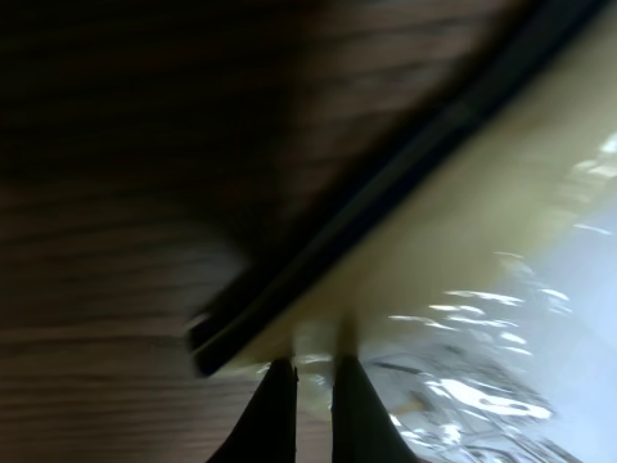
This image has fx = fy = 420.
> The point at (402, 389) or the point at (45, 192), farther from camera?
The point at (402, 389).
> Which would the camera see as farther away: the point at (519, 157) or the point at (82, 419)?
The point at (82, 419).
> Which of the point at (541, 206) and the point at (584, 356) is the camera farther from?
The point at (584, 356).
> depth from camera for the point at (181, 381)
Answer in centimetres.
About 11.9 centimetres.
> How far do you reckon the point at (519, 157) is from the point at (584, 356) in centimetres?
About 7.8 centimetres.
